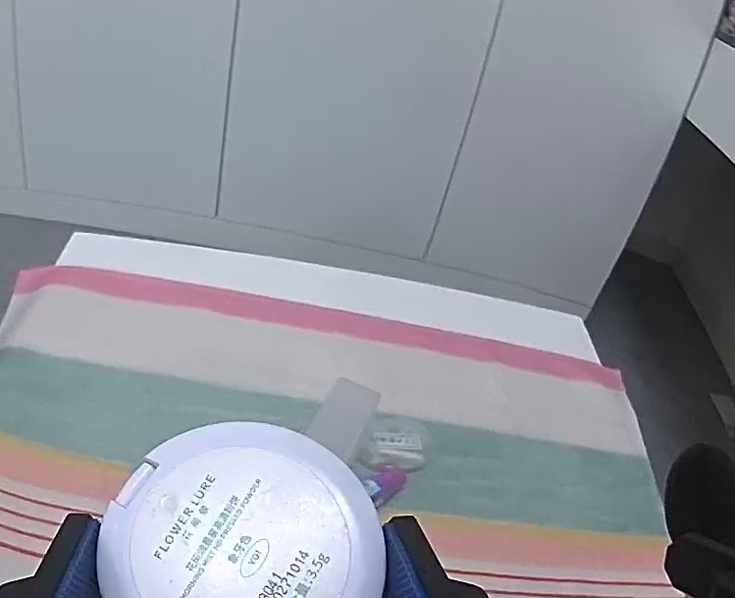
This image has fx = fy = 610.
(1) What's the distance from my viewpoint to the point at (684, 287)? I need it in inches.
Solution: 73.4
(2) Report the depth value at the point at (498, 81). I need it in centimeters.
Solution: 110.1
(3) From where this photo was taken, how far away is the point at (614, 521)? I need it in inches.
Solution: 17.1
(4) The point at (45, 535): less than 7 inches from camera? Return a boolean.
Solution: false
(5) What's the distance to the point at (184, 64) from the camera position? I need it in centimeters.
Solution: 108.7
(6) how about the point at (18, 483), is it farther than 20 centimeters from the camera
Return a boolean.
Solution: true
